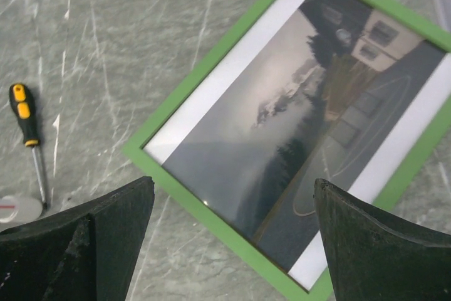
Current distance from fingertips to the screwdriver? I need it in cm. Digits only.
42.6
